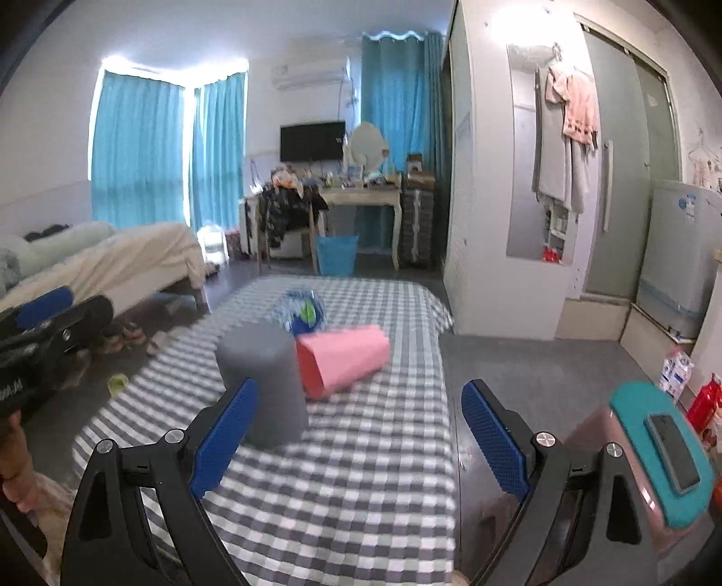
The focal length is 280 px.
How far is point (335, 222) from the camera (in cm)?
280.6
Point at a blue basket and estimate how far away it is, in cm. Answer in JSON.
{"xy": [336, 255], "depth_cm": 213.3}
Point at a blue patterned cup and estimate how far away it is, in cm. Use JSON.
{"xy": [303, 311], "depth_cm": 34.2}
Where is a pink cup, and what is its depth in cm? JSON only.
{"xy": [345, 361], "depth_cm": 27.6}
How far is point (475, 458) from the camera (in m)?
0.725
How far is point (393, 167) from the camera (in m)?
2.506
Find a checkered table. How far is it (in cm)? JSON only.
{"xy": [343, 496], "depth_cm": 17.7}
